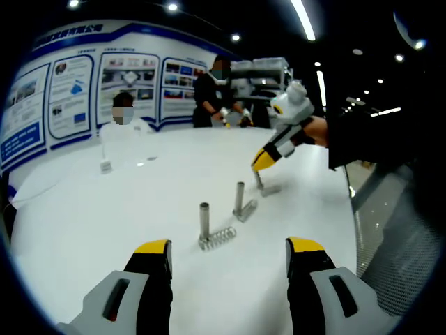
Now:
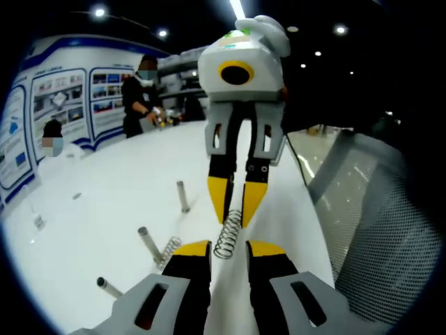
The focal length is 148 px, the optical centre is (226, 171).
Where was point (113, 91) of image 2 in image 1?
[185, 82]
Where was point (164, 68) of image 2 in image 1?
[236, 71]
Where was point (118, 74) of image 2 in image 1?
[191, 67]
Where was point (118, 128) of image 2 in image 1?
[186, 116]
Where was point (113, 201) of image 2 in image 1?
[192, 171]
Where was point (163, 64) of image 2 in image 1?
[235, 67]
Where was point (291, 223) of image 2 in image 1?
[333, 219]
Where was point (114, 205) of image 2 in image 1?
[194, 174]
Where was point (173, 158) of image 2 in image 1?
[245, 154]
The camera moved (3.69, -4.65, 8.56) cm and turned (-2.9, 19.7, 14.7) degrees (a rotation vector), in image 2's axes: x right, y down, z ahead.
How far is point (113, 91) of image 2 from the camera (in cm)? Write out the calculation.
Same point in image 1: (185, 82)
Lens distortion: too large to triangulate
Depth ~ 153.2 cm
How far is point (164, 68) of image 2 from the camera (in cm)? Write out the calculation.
Same point in image 1: (236, 71)
Lens distortion: too large to triangulate
Depth ~ 205.3 cm
